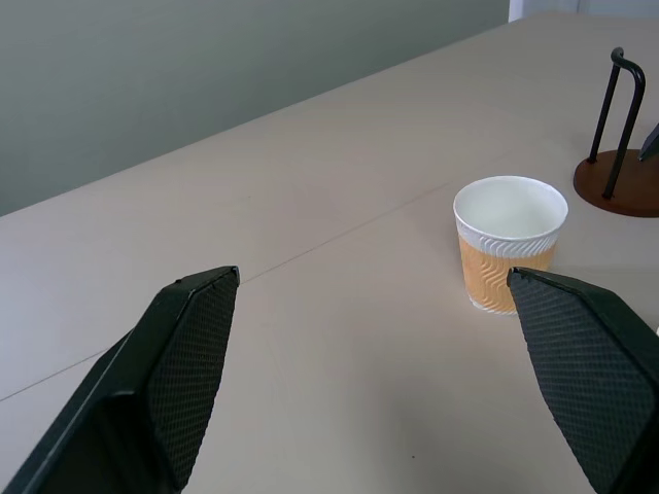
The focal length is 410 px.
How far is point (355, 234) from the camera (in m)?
0.40
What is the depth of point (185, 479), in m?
0.07
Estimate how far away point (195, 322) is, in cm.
7.4
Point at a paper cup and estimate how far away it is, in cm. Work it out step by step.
Pixel: (509, 216)
Endpoints: (476, 306), (520, 177)
Size in the image = √((520 − 476)² + (306 − 177)²) = 136 px
True size ≈ 9.5 cm
Depth = focal length × true size ÷ size in the image = 410 × 9.5 ÷ 136 = 28.6 cm
